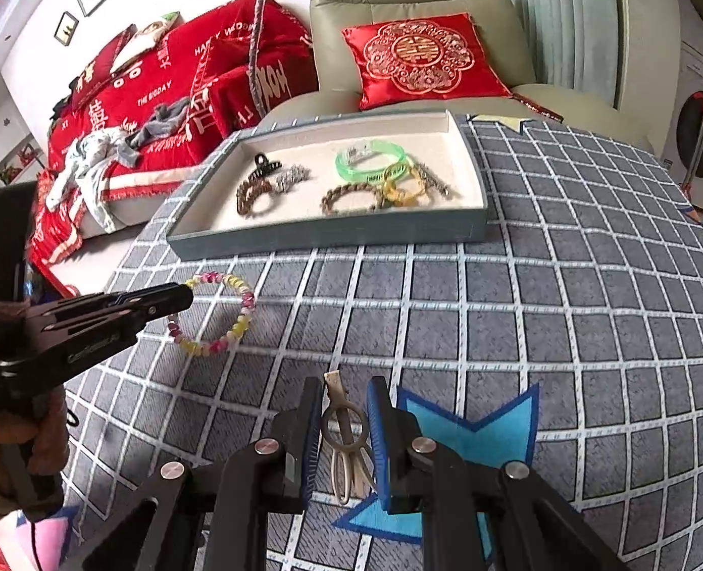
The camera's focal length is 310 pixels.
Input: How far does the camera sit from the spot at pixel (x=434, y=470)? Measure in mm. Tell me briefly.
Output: Maybe 63 mm.
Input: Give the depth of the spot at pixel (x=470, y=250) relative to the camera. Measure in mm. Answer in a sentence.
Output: The depth is 227 mm.
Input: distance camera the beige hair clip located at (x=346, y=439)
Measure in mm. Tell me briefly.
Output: 116 mm.
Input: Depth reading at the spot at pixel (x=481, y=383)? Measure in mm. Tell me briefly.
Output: Somewhere near 164 mm.
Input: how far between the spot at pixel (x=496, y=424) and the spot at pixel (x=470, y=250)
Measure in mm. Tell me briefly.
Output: Just about 131 mm.
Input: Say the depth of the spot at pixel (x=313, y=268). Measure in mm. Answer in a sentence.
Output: I'd say 245 mm.
